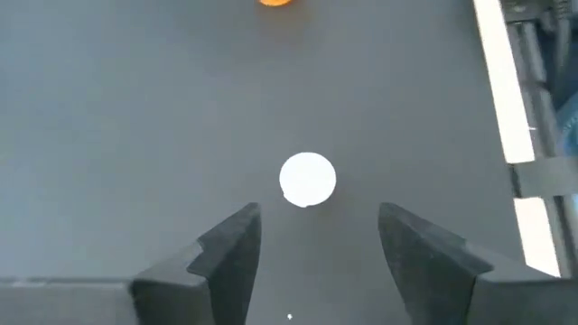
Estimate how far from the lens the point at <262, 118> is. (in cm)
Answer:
22.0 cm.
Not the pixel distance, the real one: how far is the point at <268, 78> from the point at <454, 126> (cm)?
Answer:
14.1 cm.
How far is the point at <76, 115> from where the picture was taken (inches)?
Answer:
9.1 in.
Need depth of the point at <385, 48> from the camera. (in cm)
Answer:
22.1 cm.
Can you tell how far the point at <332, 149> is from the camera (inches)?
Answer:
8.4 in.
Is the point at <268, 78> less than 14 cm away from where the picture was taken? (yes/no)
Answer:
No.
